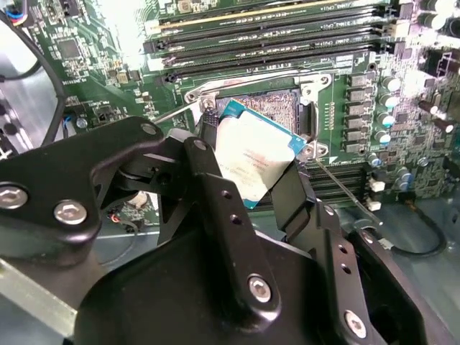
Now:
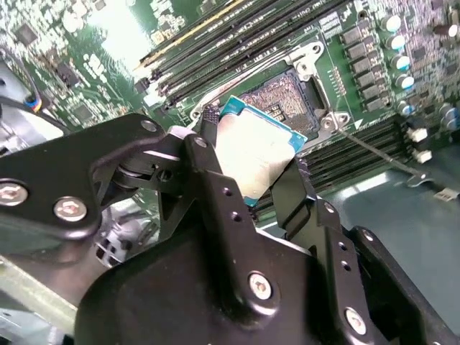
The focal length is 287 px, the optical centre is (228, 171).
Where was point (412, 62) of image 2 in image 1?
[394, 123]
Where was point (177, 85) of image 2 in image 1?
[185, 61]
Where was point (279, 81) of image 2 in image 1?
[282, 96]
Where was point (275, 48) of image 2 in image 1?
[290, 64]
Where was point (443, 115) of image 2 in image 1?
[399, 176]
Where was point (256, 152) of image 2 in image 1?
[252, 155]
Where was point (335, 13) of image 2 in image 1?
[351, 55]
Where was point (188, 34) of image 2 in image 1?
[217, 18]
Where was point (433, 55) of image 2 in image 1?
[410, 124]
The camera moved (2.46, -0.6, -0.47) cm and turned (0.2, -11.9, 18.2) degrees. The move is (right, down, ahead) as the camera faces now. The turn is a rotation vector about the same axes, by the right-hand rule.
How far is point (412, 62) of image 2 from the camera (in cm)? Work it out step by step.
Match in image 1: (394, 123)
Lens distortion: small
Corrected for the turn = (394, 123) rotated by (-0.2, 11.9, -18.2) degrees = (456, 49)
Shift in x = 456 − 412 = 44 px
Pixels from centre = 456 − 228 = 228 px
Depth = (focal length × move right − pixels from centre × move ahead) / shift = (287 × 2.46 − 228 × (-0.47)) / 44 = (706.02 − (-107.16)) / 44 = 813.18 / 44 = 18.5 cm
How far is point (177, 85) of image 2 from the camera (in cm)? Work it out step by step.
Match in image 1: (185, 61)
Lens distortion: small
Corrected for the turn = (185, 61) rotated by (-0.2, 11.9, -18.2) degrees = (213, 74)
Shift in x = 213 − 177 = 36 px
Pixels from centre = 213 − 228 = -15 px
Depth = (focal length × move right − pixels from centre × move ahead) / shift = (287 × 2.46 − (-15) × (-0.47)) / 36 = (706.02 − 7.05) / 36 = 698.97 / 36 = 19.4 cm
